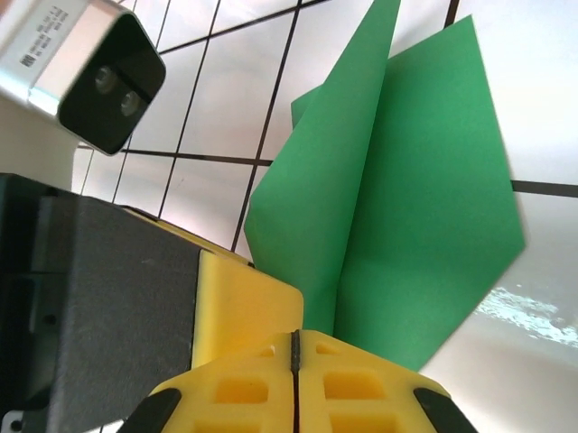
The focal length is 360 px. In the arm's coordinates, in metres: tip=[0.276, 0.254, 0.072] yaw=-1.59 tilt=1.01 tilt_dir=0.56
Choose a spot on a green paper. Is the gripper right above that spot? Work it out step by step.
Green paper: at (432, 234)
Spot straight below the gripper: (402, 346)
Offset right in the picture: about 0.017 m
Offset up in the picture: about 0.041 m
Picture right, in the arm's axes = (cos(yaw), sin(yaw)) = (cos(-1.59), sin(-1.59)) = (-0.019, -1.000)
Picture up, in the arm's axes = (-sin(yaw), cos(yaw)) = (1.000, -0.019)
Move = offset right * picture right + offset up * picture up = 0.017 * (-0.019, -1.000) + 0.041 * (1.000, -0.019) = (0.041, -0.018) m
Goal = tip + move = (0.276, 0.254) + (0.041, -0.018) = (0.317, 0.236) m
Distance to move = sqrt(0.041^2 + (-0.018)^2) = 0.045 m
Lined up (within 0.02 m)? 0.045 >= 0.02, so no
